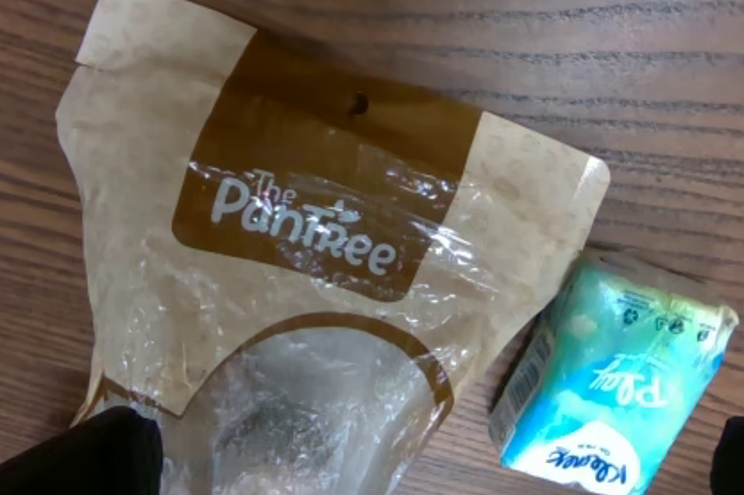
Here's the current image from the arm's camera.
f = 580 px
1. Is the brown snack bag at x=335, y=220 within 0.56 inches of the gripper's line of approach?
no
